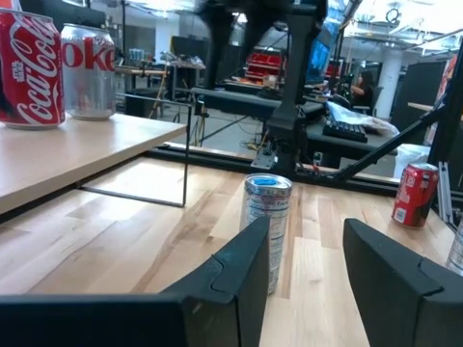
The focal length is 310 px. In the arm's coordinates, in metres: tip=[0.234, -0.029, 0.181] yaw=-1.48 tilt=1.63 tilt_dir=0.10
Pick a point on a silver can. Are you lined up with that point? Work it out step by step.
Silver can: at (89, 51)
Where the gripper would land, going straight down: below the picture
Gap right in the picture ≈ -0.275 m
Gap up in the picture ≈ 0.342 m
Picture right, in the arm's axes = (cos(yaw), sin(yaw)) = (cos(-1.48), sin(-1.48)) = (0.091, -0.996)
Picture up, in the arm's axes = (-sin(yaw), cos(yaw)) = (0.996, 0.091)
Move = gap right × picture right + gap up × picture up = -0.275 × (0.091, -0.996) + 0.342 × (0.996, 0.091) = (0.316, 0.305) m
Target = tip + move = (0.234, -0.029) + (0.316, 0.305) = (0.550, 0.276) m
Length of the move = √(0.316² + 0.305²) = 0.439 m
Lined up (within 0.02 m)? 0.439 ≥ 0.02, so no
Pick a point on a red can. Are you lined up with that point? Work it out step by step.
Red can: at (22, 35)
Where the gripper would land, going straight down: below the picture
Gap right in the picture ≈ -0.290 m
Gap up in the picture ≈ 0.249 m
Picture right, in the arm's axes = (cos(yaw), sin(yaw)) = (cos(-1.48), sin(-1.48)) = (0.091, -0.996)
Picture up, in the arm's axes = (-sin(yaw), cos(yaw)) = (0.996, 0.091)
Move = gap right × picture right + gap up × picture up = -0.290 × (0.091, -0.996) + 0.249 × (0.996, 0.091) = (0.222, 0.311) m
Target = tip + move = (0.234, -0.029) + (0.222, 0.311) = (0.456, 0.282) m
Length of the move = √(0.222² + 0.311²) = 0.382 m
Lined up (within 0.02 m)? 0.382 ≥ 0.02, so no
